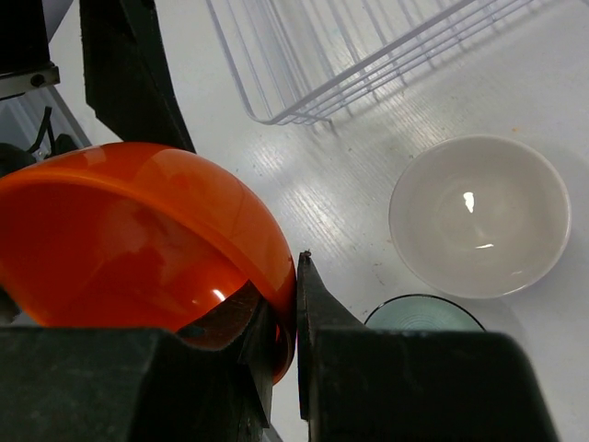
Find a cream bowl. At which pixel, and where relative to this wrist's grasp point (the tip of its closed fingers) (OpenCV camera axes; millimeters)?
[479, 216], offset (166, -21, 179)

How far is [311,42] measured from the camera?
1.319ft

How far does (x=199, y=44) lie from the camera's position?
1.532 feet

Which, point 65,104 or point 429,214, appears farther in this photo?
point 65,104

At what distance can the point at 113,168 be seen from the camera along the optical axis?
0.312ft

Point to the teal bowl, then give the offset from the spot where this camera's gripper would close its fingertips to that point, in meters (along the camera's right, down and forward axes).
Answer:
[425, 313], offset (0.113, 0.064, 0.167)

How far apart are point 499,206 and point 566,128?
0.086 m

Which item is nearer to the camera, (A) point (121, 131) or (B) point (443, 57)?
(A) point (121, 131)

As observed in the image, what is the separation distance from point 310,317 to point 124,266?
118 millimetres

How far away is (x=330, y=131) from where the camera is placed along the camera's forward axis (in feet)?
1.293

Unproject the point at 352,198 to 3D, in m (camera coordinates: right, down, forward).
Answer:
(0.053, -0.022, 0.385)

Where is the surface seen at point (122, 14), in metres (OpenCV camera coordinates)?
(-0.067, -0.077, 0.134)

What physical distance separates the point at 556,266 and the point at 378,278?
0.156 m

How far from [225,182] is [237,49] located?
38.6 centimetres

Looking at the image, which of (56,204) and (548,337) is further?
(548,337)

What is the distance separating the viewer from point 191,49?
1.547ft

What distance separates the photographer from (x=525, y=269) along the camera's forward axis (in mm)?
254

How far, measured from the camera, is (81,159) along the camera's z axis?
0.321 feet

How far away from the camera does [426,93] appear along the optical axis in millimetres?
353
